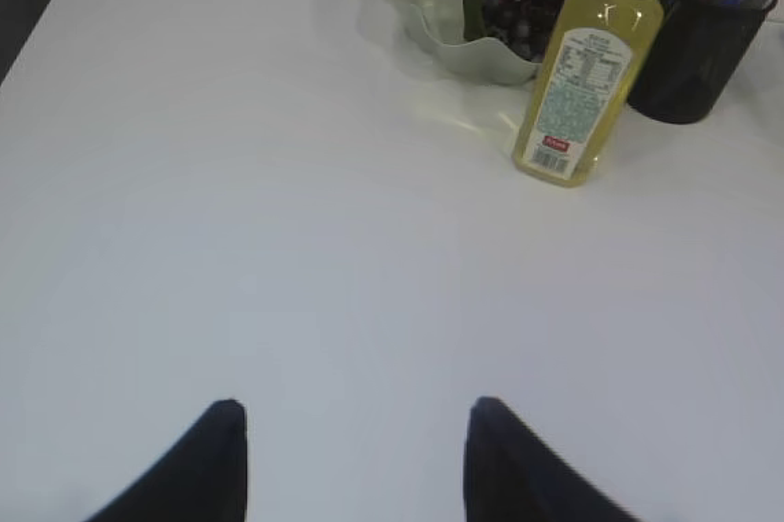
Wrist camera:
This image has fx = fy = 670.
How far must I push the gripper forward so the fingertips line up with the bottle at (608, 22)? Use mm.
The bottle at (608, 22) is 341 mm ahead.
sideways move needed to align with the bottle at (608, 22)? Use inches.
6.1 in right, more or less.
